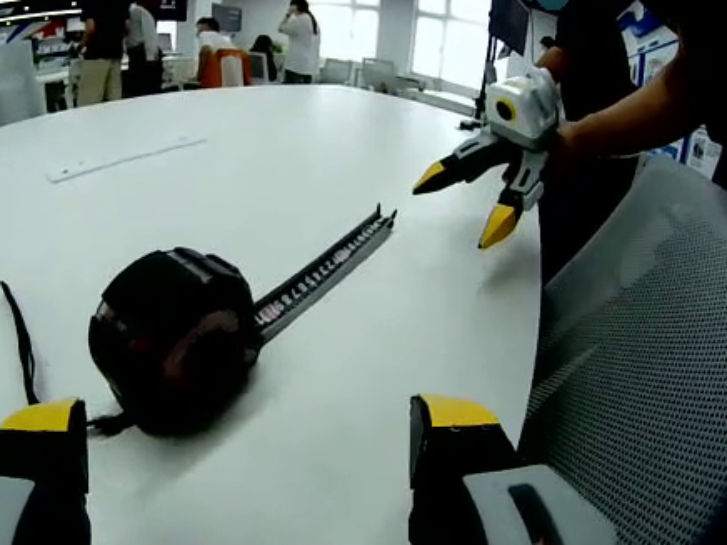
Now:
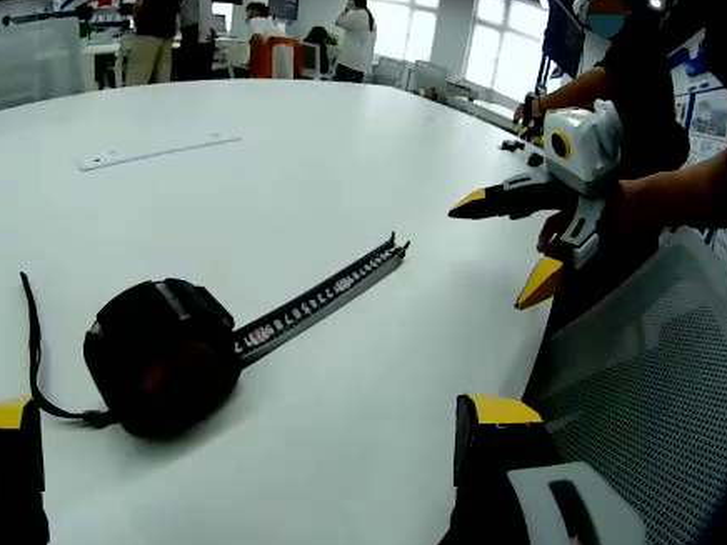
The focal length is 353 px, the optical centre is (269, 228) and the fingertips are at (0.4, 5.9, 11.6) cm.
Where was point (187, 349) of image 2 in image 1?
[209, 321]
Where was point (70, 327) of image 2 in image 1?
[62, 333]
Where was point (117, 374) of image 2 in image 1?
[133, 362]
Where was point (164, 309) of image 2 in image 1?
[181, 274]
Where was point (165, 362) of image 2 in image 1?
[188, 337]
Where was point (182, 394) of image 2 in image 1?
[203, 378]
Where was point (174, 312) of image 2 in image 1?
[193, 275]
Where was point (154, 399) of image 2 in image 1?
[176, 386]
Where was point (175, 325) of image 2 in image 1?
[197, 290]
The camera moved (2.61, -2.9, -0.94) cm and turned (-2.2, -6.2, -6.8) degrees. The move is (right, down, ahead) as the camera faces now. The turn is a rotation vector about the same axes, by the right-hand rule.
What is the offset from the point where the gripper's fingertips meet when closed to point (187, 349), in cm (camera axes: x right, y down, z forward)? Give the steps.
Same point in image 1: (209, 321)
Lens distortion: too large to triangulate
Estimated depth ≈ 16.7 cm
Right of the camera ≈ -4.2 cm
Down from the camera ≈ 6.1 cm
From the fingertips = (right, down, depth) − fingertips = (-4.2, 6.1, 16.7) − (0.4, 5.9, 11.6) = (-4.6, 0.2, 5.1) cm
Between the fingers? no
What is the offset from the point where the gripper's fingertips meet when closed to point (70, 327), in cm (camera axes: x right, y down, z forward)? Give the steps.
Same point in image 1: (62, 333)
Lens distortion: too large to triangulate
Estimated depth ≈ 24.0 cm
Right of the camera ≈ -15.7 cm
Down from the camera ≈ 7.8 cm
From the fingertips = (right, down, depth) − fingertips = (-15.7, 7.8, 24.0) − (0.4, 5.9, 11.6) = (-16.1, 1.9, 12.4) cm
Between the fingers? no
